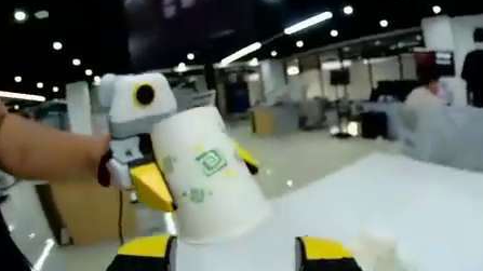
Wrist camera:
What's the biggest dimension of the paper cup at 219,202?

8.6 centimeters

Not the length, the width: how wide is the paper cup at 219,202?

5.1 centimeters

What's the z-distance of the paper cup at 219,202 from the camera?

13.3 centimeters

